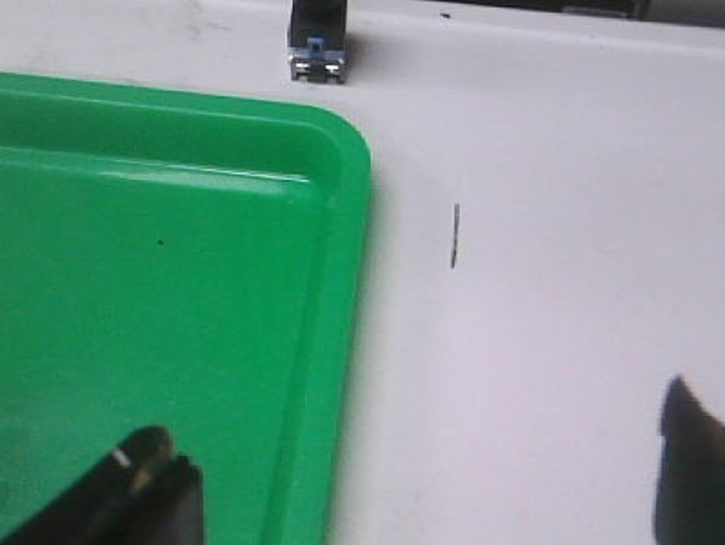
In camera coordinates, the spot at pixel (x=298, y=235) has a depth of 427 millimetres.
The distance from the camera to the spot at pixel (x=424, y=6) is 521 millimetres.
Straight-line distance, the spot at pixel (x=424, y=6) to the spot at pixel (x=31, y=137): 230 millimetres.
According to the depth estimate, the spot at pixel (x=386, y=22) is 513 millimetres from the camera.
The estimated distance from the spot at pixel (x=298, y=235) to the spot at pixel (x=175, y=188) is 66 millimetres.
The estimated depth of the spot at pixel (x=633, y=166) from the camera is 459 millimetres.
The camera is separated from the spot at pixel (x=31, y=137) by 444 millimetres.
